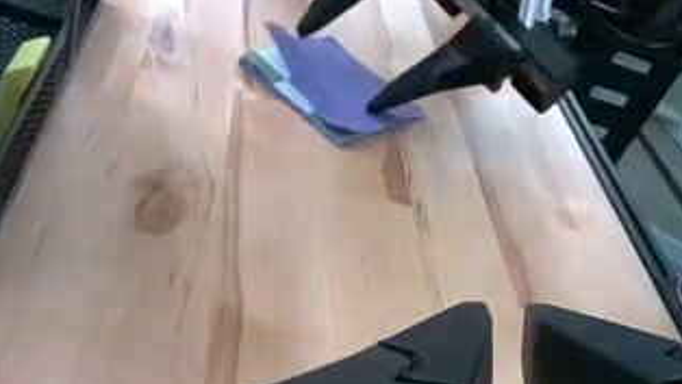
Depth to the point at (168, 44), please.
0.375 m

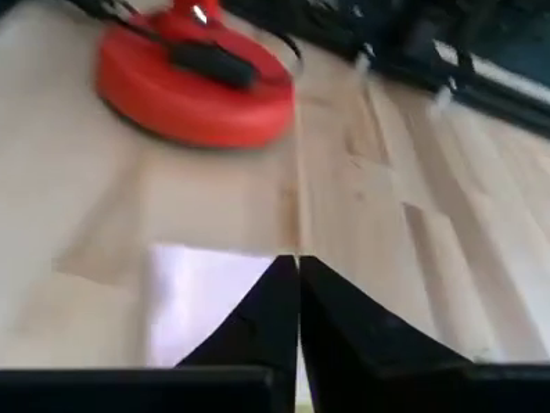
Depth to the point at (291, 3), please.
0.462 m

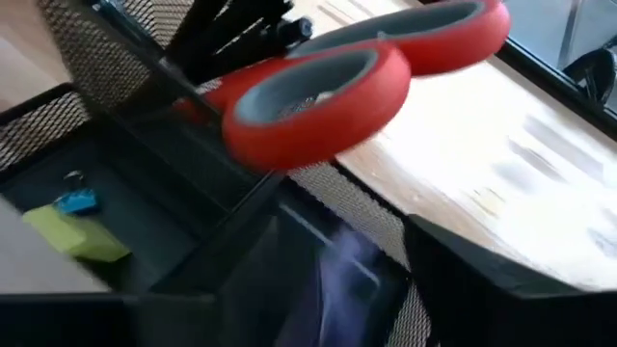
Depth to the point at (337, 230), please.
0.198 m

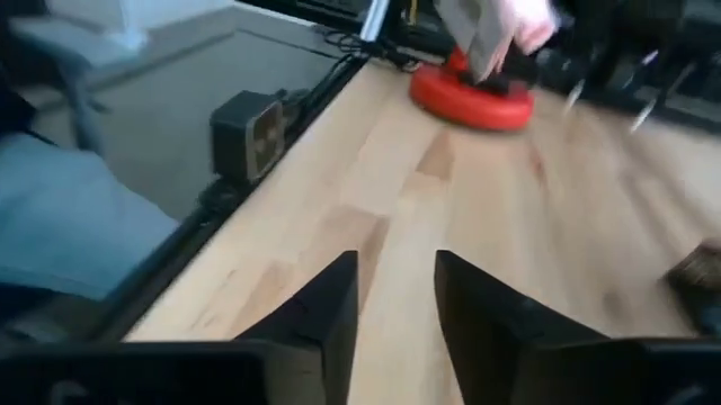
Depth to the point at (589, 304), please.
0.228 m

